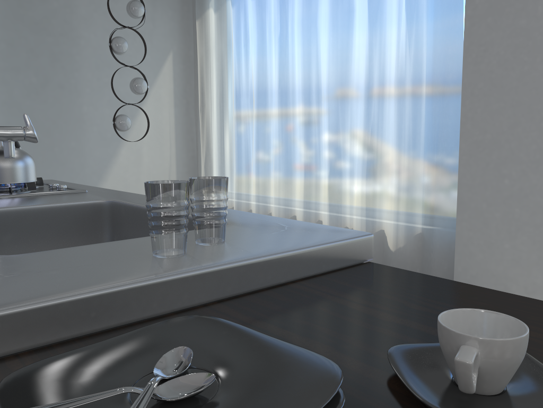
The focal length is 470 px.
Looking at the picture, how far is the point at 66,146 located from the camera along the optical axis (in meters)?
4.61

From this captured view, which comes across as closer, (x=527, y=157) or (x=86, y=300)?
(x=86, y=300)

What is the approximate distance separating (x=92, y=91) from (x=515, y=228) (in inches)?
157

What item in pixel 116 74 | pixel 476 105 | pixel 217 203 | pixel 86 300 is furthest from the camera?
pixel 116 74

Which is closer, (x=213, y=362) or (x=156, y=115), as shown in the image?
(x=213, y=362)

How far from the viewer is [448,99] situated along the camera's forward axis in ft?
9.91

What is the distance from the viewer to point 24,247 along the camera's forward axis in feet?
4.76

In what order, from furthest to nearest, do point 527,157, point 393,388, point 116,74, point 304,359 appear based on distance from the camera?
point 116,74 > point 527,157 > point 393,388 > point 304,359

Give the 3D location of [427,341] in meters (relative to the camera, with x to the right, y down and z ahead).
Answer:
(0.18, 0.16, 0.56)

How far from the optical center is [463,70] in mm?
2874

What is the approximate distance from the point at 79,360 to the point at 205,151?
193 inches

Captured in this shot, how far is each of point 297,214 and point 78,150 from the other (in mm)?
2295

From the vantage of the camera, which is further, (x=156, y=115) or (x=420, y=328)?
(x=156, y=115)

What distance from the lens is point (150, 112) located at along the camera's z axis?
515cm

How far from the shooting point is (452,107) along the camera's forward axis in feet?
9.92

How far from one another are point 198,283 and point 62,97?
4463 millimetres

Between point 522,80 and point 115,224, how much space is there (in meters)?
2.32

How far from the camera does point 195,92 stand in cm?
536

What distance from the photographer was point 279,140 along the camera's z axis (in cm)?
428

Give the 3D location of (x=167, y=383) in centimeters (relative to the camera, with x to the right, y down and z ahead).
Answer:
(-8, 14, 38)

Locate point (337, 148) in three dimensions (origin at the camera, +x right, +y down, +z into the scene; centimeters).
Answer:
(53, -44, 377)

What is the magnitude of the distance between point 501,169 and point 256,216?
6.92 ft

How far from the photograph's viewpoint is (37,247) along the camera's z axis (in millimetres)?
1475
